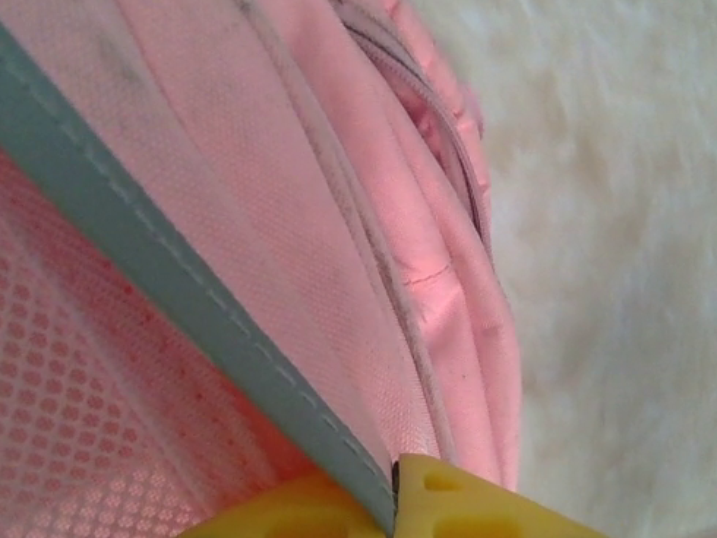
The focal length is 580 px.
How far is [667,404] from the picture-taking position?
0.402 meters

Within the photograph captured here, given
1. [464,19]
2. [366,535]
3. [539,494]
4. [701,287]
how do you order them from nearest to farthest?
[366,535], [464,19], [539,494], [701,287]

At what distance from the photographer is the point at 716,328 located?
42.9 cm

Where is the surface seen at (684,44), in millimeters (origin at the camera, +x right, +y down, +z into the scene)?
(212, -146, 362)

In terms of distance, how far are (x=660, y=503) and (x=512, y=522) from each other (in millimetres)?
425

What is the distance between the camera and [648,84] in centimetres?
34.6

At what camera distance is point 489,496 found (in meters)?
0.074

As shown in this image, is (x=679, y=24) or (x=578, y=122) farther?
(x=679, y=24)

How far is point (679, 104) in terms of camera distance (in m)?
0.367

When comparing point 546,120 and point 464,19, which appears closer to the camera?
point 464,19

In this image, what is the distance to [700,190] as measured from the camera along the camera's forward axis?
0.394m

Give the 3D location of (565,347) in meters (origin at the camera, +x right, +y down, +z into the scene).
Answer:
(0.121, 0.046, 0.329)

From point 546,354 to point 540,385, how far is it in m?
0.018

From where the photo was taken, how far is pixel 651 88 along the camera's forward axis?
1.140ft

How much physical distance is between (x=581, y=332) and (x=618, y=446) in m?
0.097

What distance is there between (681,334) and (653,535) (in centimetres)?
15.3

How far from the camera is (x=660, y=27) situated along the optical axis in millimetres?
346

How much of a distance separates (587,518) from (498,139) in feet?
0.827

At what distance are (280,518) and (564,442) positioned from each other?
308mm

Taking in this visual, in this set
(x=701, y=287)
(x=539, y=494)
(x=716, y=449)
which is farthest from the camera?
(x=716, y=449)

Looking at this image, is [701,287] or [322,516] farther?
[701,287]

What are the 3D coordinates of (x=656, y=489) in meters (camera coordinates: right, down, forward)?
(0.218, 0.161, 0.406)

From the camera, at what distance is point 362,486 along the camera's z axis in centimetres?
6.8
